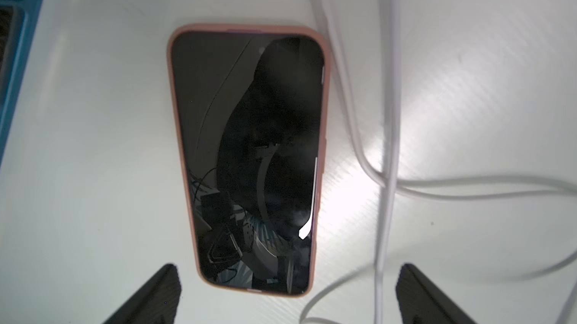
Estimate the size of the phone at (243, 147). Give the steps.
Actual size: about 15.3 cm
Edges: (235, 290), (251, 25)
Size in the image = sqrt((251 - 235)^2 + (290 - 25)^2) = 265 px
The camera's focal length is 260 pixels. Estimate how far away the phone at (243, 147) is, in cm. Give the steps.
Depth = focal length * actual size / size in the image = 260 * 15.3 / 265 = 15.0 cm
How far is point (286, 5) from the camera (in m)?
0.12
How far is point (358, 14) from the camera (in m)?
0.11
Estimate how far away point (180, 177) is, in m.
0.16
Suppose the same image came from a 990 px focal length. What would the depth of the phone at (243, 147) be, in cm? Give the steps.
Depth = focal length * actual size / size in the image = 990 * 15.3 / 265 = 57.2 cm
